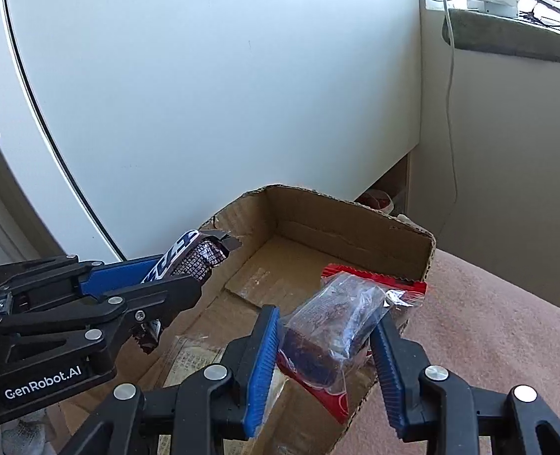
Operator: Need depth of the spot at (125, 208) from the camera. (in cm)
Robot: In this image, the depth of the spot at (125, 208) is roughly 26.0 cm.
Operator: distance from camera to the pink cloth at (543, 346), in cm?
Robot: Looking through the camera, the pink cloth at (543, 346) is about 15.5 cm away.
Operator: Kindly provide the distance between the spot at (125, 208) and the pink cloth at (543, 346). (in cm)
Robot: The vector from the spot at (125, 208) to the pink cloth at (543, 346) has a length of 37.6 cm.
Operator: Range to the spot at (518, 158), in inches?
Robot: Measured from the camera, the spot at (518, 158) is 17.6 in away.
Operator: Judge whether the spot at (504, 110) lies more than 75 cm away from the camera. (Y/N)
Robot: N
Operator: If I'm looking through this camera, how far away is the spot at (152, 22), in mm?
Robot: The z-distance from the camera to the spot at (152, 22) is 202 mm.
